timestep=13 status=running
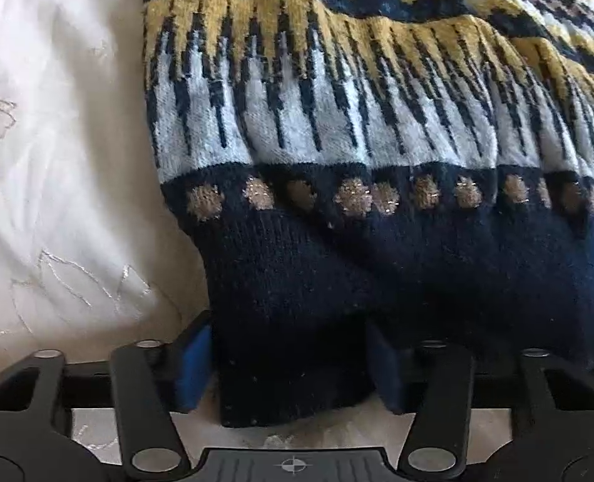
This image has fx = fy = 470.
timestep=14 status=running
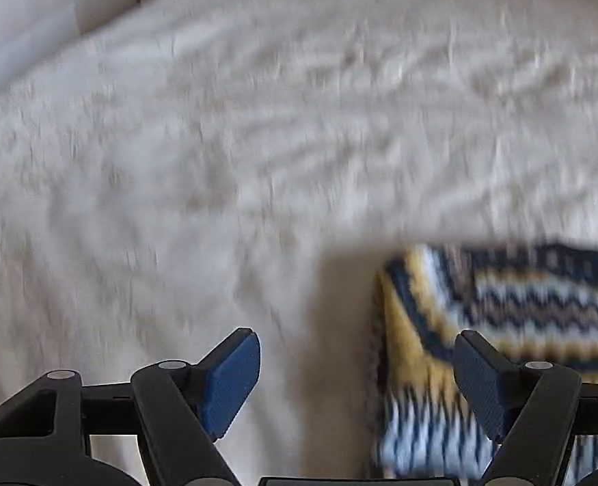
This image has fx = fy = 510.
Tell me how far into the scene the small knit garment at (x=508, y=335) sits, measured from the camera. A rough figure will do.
345 millimeters.

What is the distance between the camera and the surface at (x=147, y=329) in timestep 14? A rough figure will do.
395 millimeters.

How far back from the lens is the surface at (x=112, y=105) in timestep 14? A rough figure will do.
612 millimeters.

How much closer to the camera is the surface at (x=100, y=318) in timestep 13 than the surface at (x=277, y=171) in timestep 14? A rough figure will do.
398 millimeters.

